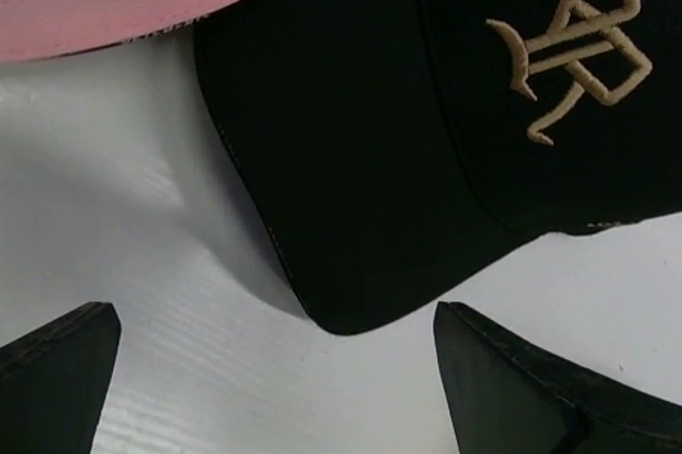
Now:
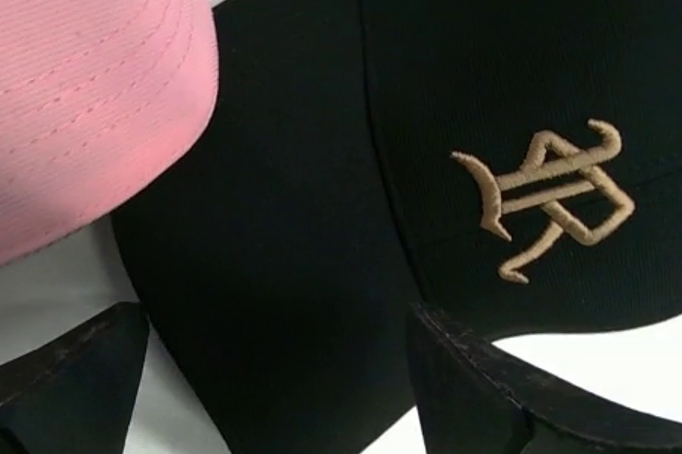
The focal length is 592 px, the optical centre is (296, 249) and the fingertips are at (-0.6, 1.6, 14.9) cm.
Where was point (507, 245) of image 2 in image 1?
[534, 105]
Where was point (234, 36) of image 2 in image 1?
out of view
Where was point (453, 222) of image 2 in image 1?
[485, 84]
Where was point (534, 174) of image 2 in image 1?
[559, 36]
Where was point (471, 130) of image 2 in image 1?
out of view
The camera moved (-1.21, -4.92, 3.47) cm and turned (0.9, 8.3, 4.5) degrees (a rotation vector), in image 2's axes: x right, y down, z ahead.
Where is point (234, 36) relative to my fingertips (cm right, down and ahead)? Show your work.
Same point in image 1: out of view, so can't triangulate
Depth by eye ≈ 15.3 cm
Right of the camera = (x - centre x) * depth / focal length = (234 - 296) * 15.3 / 592 = -1.6 cm
Down from the camera = (y - centre y) * depth / focal length = (36 - 249) * 15.3 / 592 = -5.5 cm
Offset = (right, down, depth) - fingertips = (-1.6, -5.5, 15.3) - (-0.6, 1.6, 14.9) = (-1.0, -7.1, 0.4) cm
If I closed now, would that point be between the fingertips? no
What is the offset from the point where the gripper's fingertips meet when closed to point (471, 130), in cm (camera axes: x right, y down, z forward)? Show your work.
Same point in image 1: out of view, so can't triangulate
Depth by eye ≈ 15.0 cm
Right of the camera = (x - centre x) * depth / focal length = (471 - 296) * 15.0 / 592 = 4.4 cm
Down from the camera = (y - centre y) * depth / focal length = (130 - 249) * 15.0 / 592 = -3.0 cm
Offset = (right, down, depth) - fingertips = (4.4, -3.0, 15.0) - (-0.6, 1.6, 14.9) = (5.0, -4.6, 0.1) cm
If I closed now, would that point be between the fingertips? no
